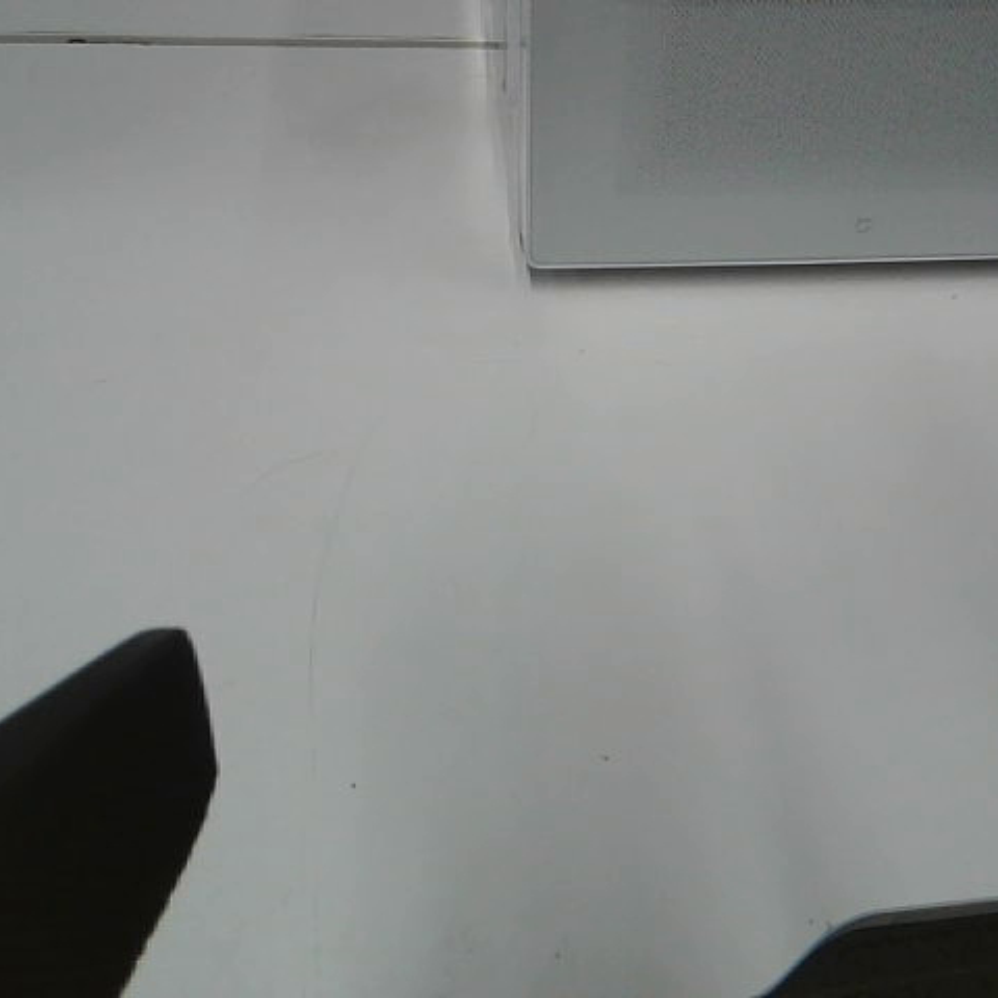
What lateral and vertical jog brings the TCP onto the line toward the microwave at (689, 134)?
3.8 centimetres right, 4.2 centimetres up

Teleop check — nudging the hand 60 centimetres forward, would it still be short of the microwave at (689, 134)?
no

